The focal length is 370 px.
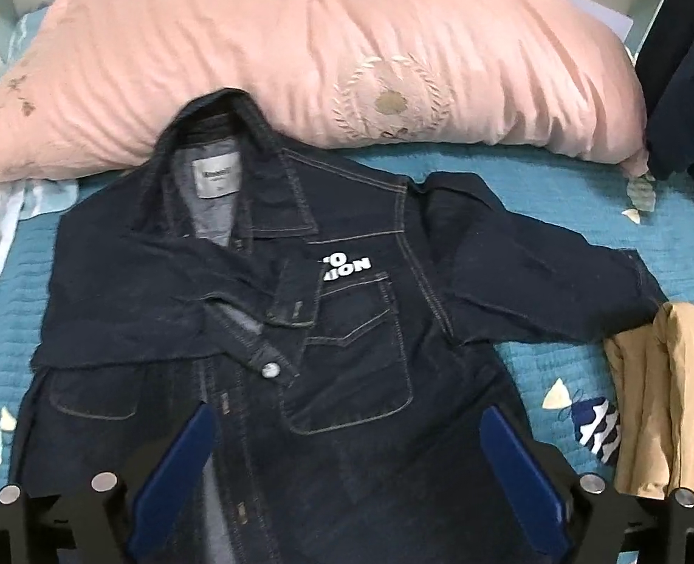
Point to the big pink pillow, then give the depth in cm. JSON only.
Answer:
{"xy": [323, 35], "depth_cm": 31.1}

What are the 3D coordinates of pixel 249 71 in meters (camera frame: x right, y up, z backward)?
(-0.096, 0.210, -0.317)

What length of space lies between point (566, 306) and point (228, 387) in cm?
34.2

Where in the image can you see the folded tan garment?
(682, 399)

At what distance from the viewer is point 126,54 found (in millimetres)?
290

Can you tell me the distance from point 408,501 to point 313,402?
4.60 inches

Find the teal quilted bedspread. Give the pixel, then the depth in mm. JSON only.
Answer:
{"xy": [560, 198], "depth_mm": 445}

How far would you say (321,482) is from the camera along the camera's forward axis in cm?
27.0

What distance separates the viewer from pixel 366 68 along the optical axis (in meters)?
0.323

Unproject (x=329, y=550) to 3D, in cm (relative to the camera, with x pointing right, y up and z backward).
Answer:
(-1.5, -21.8, -24.5)

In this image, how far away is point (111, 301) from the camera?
32.7 centimetres

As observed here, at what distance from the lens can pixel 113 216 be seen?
1.201 feet

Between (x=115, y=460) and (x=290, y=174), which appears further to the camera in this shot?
(x=290, y=174)

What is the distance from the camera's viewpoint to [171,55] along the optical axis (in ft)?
0.981

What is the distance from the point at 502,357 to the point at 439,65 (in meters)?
0.291

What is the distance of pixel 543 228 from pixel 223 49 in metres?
0.400

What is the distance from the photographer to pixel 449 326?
327 mm

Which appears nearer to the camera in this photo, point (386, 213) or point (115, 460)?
point (115, 460)

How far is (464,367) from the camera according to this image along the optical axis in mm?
313

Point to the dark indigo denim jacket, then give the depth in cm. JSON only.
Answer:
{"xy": [348, 351], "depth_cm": 31.6}
